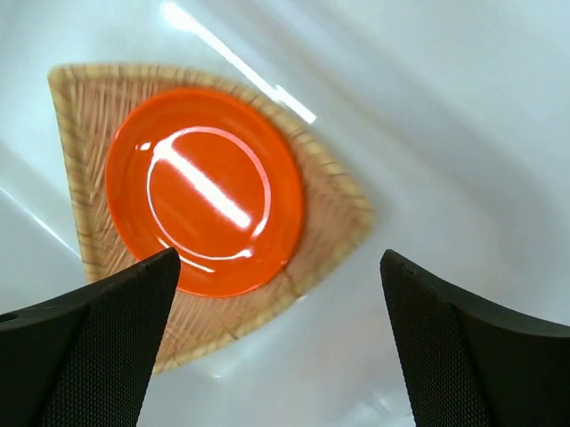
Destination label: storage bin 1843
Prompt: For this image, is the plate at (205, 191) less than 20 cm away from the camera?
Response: No.

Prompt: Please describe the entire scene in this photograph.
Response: A shiny orange-red round plate rests in a tan woven basket with a roughly triangular outline. The basket sits on a glossy white surface that reflects bright streaks of light. Two dark gripper fingers extend into view from the lower corners.

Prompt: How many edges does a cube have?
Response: Twelve edges.

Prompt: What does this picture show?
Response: The picture shows a glossy orange-red plate lying in a tan woven basket on a shiny white surface, with two dark gripper fingers in the foreground.

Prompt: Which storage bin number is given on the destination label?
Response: The destination label gives storage bin number 1843.

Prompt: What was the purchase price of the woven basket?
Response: The photograph cannot reveal that.

